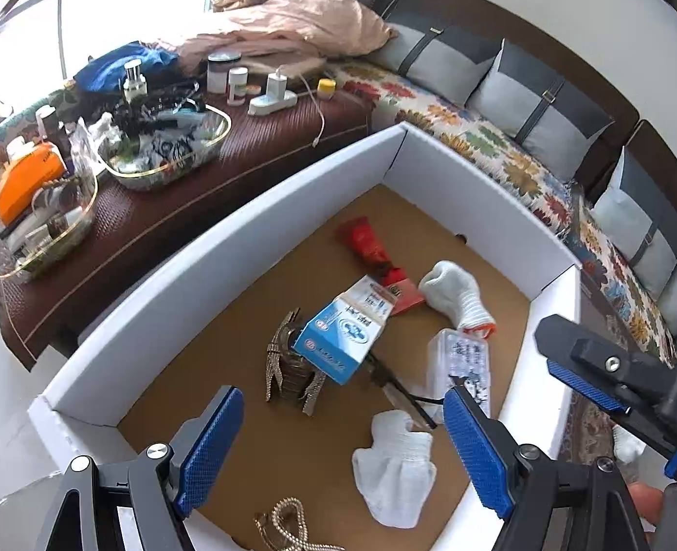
How far away does the floral cover at (484,151) sit from the point where this was shot? Give it in cm. A rough figure will do.
approximately 84 cm
Could you check if the white sock at (393,464) is closer to the camera than 14 cm? True or false?
false
Is the red tube at (370,249) nearer to the point the photo was taken from than the white-walled box at (261,205)? True or false?
false
If I'm looking through this camera, how far away is the dark brown table at (163,215)? Give it in cm. A rough figure will do.
approximately 42 cm
Estimate depth: the white glove at (460,293). Give it in cm. A rough figure will do.
approximately 30 cm
